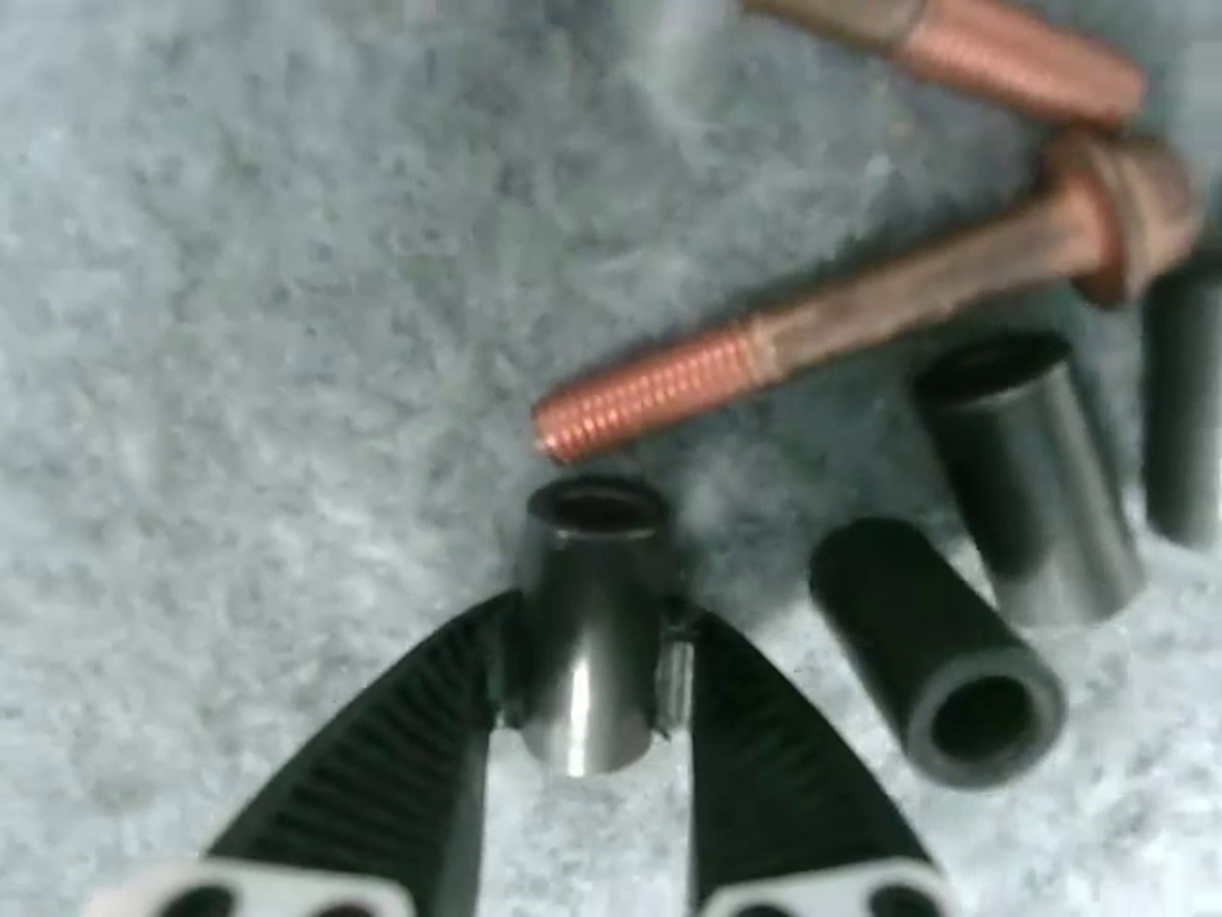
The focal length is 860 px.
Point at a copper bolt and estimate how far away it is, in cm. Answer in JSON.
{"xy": [842, 337], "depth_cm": 11.2}
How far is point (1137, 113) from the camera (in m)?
0.107
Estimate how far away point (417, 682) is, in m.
0.104
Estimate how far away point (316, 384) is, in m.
0.125
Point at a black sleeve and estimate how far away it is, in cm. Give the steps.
Position in the image: (590, 593)
Edge pixels: (506, 622), (687, 628)
Span in pixels = sqrt((687 - 506)**2 + (628 - 622)**2) = 181 px
Real span ~ 2.5 cm
Depth = focal length * real span / span in pixels = 860 * 2.5 / 181 = 11.9 cm
